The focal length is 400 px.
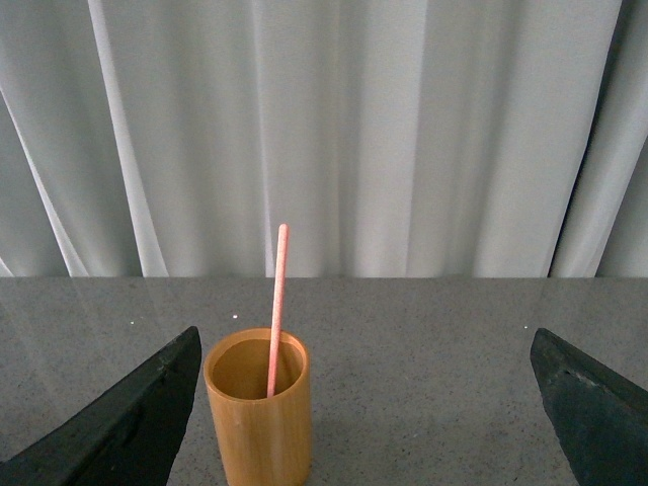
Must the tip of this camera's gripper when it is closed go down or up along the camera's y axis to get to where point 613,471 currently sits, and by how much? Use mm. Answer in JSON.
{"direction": "down", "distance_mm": 20}

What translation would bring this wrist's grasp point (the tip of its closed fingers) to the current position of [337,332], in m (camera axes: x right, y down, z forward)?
(0.009, 0.087, 0.426)

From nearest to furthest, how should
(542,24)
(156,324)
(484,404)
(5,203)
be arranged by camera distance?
(484,404), (542,24), (156,324), (5,203)

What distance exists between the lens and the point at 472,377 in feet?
1.513

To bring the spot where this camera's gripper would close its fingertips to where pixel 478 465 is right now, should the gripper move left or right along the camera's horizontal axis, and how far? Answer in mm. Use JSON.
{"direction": "right", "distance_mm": 134}

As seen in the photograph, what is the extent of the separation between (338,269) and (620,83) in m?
0.451

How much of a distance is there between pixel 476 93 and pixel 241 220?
379 mm

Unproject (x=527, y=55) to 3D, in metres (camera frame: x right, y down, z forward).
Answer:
(0.244, -0.233, 0.482)

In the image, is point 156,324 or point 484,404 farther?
point 156,324

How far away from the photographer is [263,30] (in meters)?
0.456

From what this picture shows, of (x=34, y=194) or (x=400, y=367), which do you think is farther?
(x=34, y=194)

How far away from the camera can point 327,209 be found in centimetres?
59.9

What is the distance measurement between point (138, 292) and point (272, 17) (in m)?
0.426

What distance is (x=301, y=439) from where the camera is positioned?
12.56 inches

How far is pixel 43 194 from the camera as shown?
1.842ft

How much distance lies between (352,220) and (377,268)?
0.289 ft

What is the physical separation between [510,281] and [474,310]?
105mm

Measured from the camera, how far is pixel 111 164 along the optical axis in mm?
588

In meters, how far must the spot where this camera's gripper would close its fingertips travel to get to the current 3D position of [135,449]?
0.053

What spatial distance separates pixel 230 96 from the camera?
529 mm

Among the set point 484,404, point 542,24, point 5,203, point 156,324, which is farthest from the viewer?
point 5,203

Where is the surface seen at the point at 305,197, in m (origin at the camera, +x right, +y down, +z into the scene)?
(-0.028, -0.072, 0.575)

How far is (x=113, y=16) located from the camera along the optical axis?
1.457 ft

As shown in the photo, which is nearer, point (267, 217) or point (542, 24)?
point (542, 24)

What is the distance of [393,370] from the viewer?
47.0 cm

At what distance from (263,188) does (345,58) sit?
0.202 meters

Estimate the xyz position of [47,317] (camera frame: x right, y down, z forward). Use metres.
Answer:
(-0.390, 0.097, 0.561)
